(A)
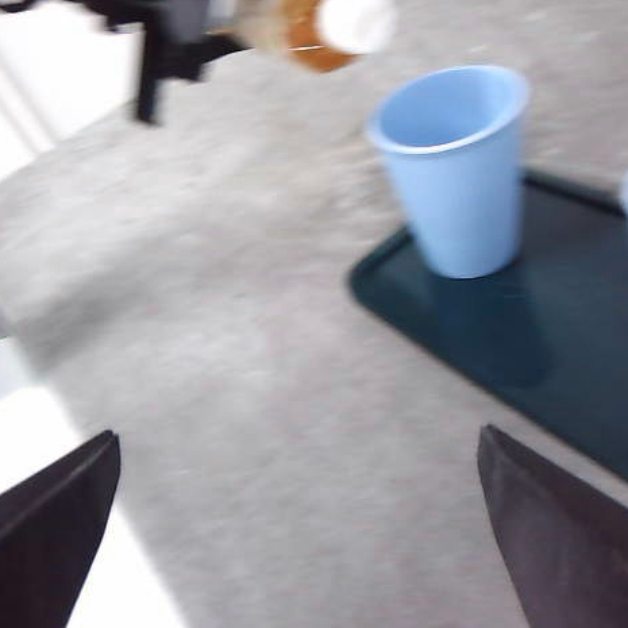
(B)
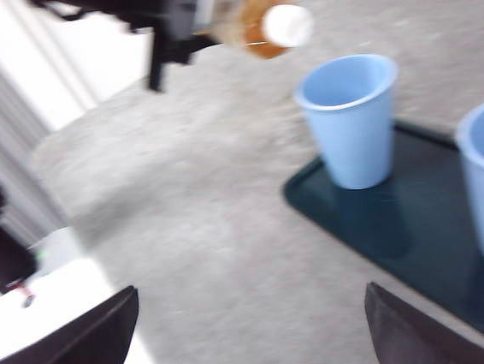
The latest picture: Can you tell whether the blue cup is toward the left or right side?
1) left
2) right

2

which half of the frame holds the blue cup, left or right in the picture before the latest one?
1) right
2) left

1

